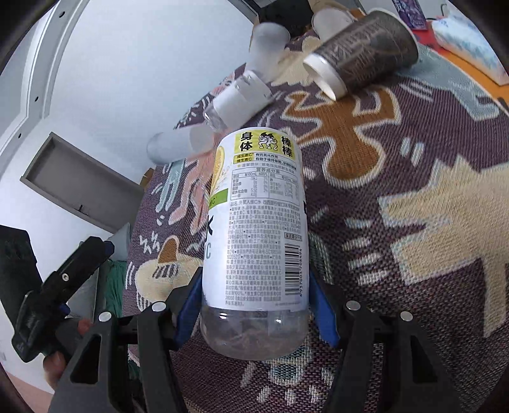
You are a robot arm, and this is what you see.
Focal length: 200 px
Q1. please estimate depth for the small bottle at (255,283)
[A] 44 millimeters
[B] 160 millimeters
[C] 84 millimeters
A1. C

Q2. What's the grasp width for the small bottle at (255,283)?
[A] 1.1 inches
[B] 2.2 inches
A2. B

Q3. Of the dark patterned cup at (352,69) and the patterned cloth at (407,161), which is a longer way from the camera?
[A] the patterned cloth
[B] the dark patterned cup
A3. B

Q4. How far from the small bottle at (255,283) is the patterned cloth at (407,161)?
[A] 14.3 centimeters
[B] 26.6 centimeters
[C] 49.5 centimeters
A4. A

